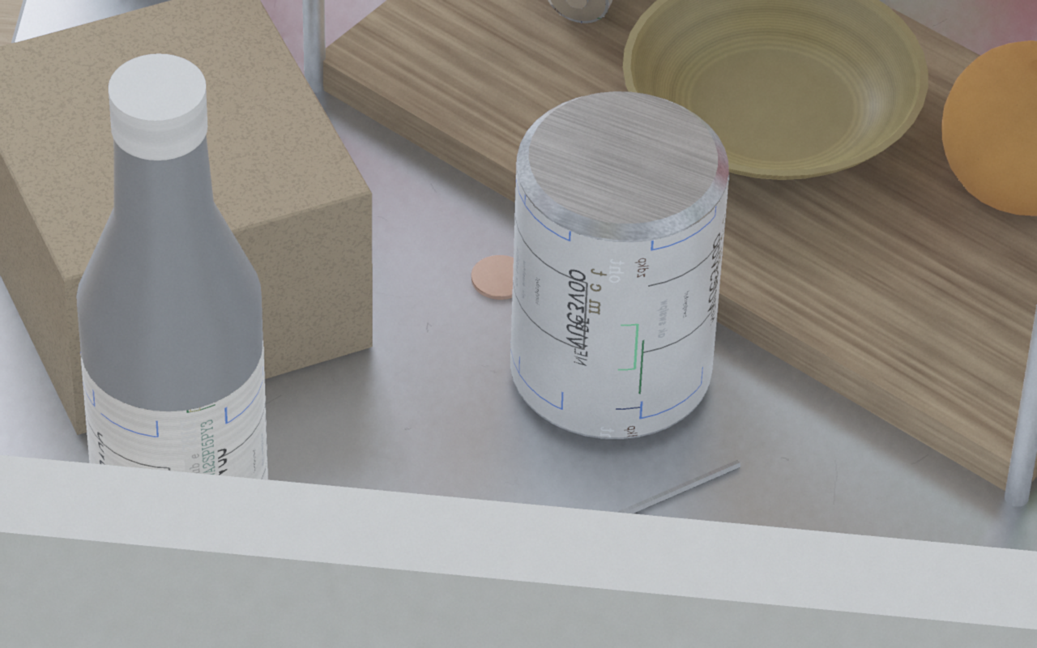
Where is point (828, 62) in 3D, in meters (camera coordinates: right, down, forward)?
(0.121, -0.102, 1.568)

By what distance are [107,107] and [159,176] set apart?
208 mm

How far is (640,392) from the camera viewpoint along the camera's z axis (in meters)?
1.434

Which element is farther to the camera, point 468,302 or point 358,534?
point 468,302

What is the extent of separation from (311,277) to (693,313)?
13.9 cm

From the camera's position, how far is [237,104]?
145.5cm

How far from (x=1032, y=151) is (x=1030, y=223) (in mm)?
48

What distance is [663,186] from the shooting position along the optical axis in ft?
4.560

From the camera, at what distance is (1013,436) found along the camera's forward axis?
56.75 inches

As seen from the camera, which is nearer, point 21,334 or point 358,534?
point 358,534

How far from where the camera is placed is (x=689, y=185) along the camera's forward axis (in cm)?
139.1

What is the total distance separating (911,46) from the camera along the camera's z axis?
1.549 metres

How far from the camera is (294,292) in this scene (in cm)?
144.6

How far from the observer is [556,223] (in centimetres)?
138.3

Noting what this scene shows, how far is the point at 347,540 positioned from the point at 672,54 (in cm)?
78.4

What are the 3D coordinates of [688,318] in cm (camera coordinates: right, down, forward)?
(6.0, -0.2, 141.9)

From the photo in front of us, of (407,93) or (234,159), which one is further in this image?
(407,93)
